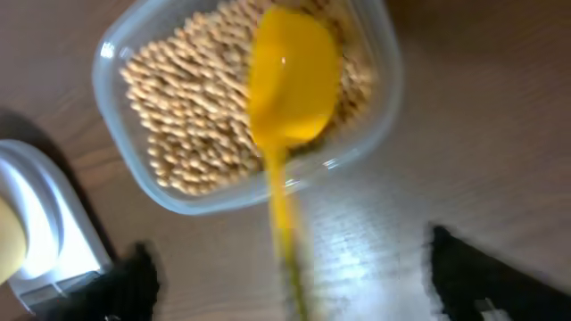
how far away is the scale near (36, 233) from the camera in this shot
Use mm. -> Roughly 267 millimeters.
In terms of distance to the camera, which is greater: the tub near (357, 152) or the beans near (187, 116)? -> The beans lies farther out.
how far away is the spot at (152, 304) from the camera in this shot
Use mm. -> It's roughly 91 millimeters from the lens.
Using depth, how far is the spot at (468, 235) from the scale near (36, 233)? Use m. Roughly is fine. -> They're about 0.36 meters apart.
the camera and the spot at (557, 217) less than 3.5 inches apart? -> no
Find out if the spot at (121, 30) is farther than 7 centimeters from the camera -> yes
